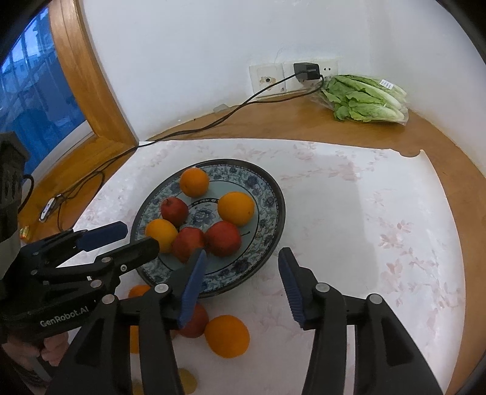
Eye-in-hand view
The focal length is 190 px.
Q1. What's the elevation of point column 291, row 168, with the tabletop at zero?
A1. 0.0 inches

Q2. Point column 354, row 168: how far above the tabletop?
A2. 0.0 inches

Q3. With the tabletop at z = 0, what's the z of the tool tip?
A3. 1.5 inches

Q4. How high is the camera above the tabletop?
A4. 6.2 inches

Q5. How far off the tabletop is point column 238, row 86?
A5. 2.0 inches

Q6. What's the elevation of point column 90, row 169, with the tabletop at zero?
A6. 0.7 inches

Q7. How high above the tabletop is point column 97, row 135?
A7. 3.5 inches

